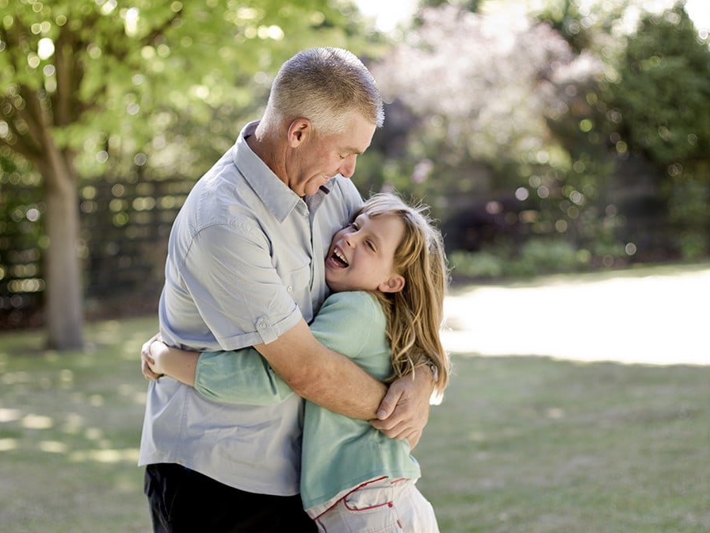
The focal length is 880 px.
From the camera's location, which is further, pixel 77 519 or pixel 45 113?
pixel 45 113

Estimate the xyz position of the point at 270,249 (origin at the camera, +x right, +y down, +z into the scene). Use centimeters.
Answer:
(-20, -4, 211)

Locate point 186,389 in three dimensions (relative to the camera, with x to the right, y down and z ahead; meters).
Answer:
(-0.43, 0.31, 2.24)

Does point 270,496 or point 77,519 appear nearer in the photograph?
point 270,496

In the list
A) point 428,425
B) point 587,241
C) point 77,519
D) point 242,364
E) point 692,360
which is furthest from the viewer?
point 587,241

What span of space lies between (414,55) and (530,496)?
512 inches

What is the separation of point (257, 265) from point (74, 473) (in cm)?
347

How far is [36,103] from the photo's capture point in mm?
8356

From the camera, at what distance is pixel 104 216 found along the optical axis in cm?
1183

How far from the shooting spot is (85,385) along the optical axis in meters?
7.19

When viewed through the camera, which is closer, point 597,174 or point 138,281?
point 138,281

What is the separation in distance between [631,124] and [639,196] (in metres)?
1.37

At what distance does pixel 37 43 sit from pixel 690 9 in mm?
12314

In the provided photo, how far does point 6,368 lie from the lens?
803 centimetres

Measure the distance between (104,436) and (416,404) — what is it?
12.9ft

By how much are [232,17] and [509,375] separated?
3.97m

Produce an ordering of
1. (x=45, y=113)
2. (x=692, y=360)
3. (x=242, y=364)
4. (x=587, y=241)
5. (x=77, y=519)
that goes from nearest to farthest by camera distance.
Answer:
(x=242, y=364) < (x=77, y=519) < (x=692, y=360) < (x=45, y=113) < (x=587, y=241)

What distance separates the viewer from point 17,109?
849cm

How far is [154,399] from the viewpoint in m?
2.34

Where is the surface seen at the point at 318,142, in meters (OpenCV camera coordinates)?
(-0.09, -0.29, 2.07)

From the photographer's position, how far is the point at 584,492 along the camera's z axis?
4.21 metres

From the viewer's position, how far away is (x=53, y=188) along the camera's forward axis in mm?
8802

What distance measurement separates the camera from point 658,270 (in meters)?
13.6
